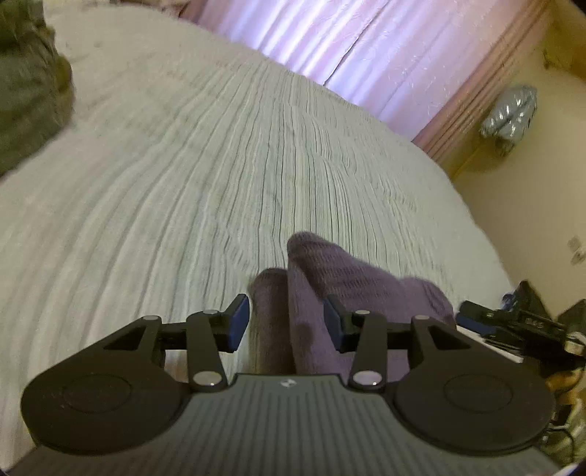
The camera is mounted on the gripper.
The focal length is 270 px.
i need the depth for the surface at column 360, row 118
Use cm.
Roughly 102.6 centimeters
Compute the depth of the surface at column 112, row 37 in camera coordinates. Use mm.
Roughly 420 millimeters
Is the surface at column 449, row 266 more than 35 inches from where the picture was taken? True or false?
False
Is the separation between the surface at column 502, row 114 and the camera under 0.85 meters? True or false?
False
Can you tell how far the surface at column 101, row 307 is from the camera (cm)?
Roughly 14.5 centimeters
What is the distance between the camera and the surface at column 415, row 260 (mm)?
Roughly 463 millimeters
